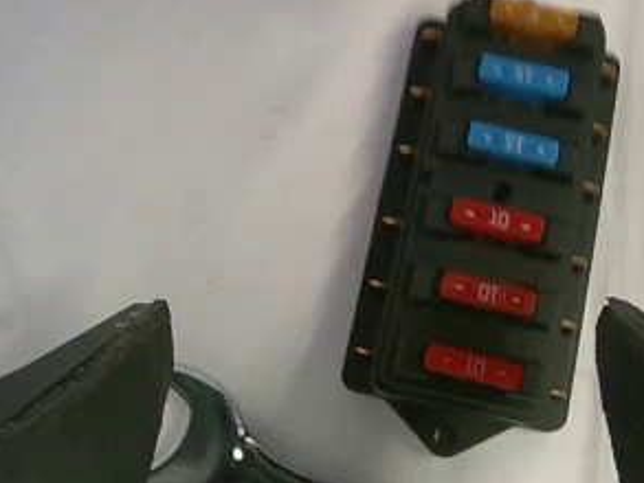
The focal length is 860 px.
> in the picture how much farther away pixel column 249, row 53 is than pixel column 541, row 293
The gap is 4.4 centimetres.
> What is the depth value of the fuse box seen at column 486, row 218?
It's about 17.9 centimetres away.
> Estimate the distance between the camera and pixel column 36, row 396.
10.6 centimetres, roughly.
> Taking depth into account, what's the distance between pixel column 568, row 304 and the fuse box seen at column 486, row 218?
Roughly 2.8 centimetres in a straight line.
> the depth at pixel column 286, row 159?
Maybe 21.9 centimetres.
> Need depth of pixel column 568, row 304 from the camera.
Around 18.6 centimetres.
> What's the difference between how far pixel column 302, row 203 is and how far pixel column 497, row 391 is from the camera?
About 3.5 centimetres further away.
